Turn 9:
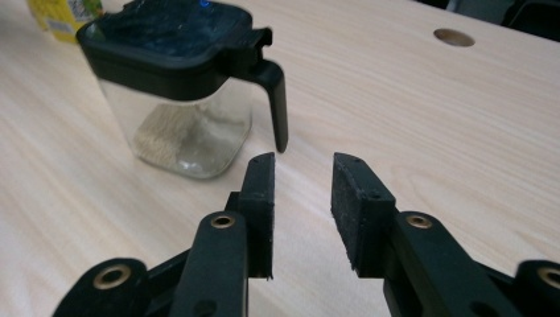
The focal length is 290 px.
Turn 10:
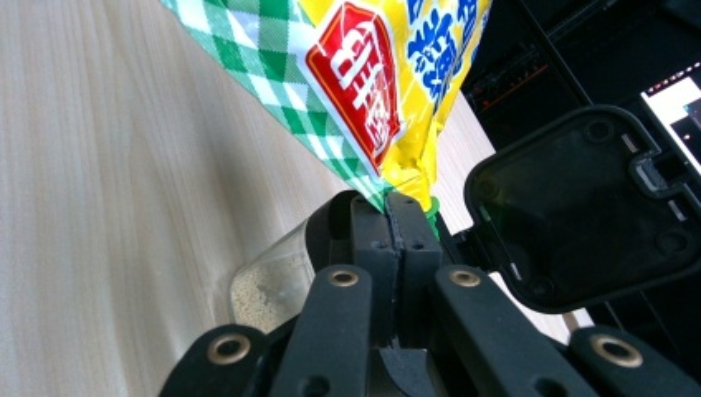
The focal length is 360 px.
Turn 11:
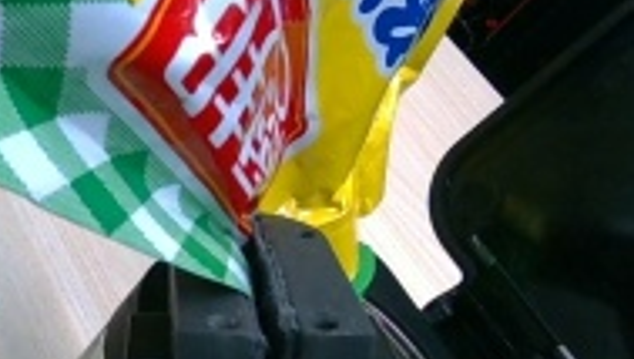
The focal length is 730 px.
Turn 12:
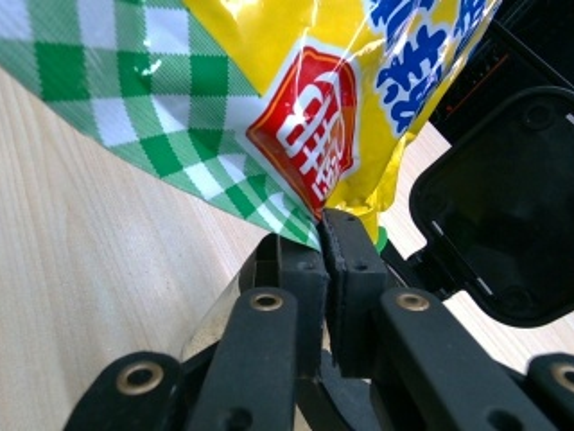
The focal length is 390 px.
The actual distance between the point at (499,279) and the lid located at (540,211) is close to 30 mm.
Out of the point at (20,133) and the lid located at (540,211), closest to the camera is the lid located at (540,211).
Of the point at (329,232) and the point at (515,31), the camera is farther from the point at (515,31).
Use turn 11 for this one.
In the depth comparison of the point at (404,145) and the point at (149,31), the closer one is the point at (149,31).
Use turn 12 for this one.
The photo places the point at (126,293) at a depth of 182 mm.
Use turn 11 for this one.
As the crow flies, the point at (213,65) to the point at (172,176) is 14 mm.
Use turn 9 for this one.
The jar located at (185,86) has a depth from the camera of 131 mm.
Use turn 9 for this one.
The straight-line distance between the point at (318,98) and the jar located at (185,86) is 153 mm.
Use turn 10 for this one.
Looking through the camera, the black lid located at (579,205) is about 148 mm away.
